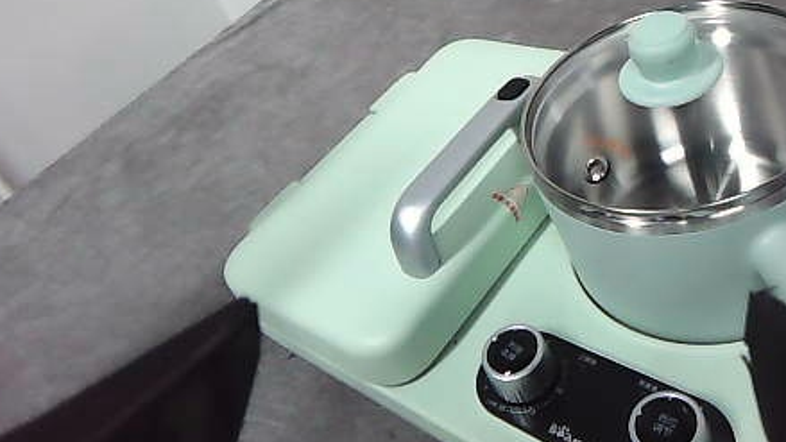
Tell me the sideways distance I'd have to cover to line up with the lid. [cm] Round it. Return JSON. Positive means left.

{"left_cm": -9}

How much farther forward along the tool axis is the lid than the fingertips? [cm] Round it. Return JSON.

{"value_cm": 24}

